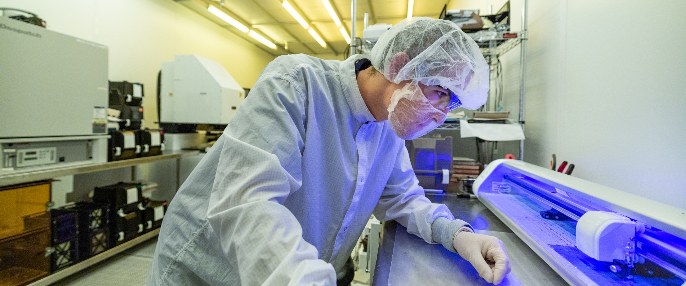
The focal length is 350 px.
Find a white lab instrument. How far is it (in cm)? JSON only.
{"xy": [197, 93], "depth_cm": 225.2}
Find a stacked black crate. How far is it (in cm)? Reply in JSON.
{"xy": [127, 119], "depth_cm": 187.7}
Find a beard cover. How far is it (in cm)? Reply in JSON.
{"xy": [413, 112], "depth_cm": 76.1}
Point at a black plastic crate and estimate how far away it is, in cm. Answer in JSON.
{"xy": [92, 227], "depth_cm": 161.8}
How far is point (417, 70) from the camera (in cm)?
73.6
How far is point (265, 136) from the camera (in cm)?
62.3
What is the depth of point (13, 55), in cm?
131.2
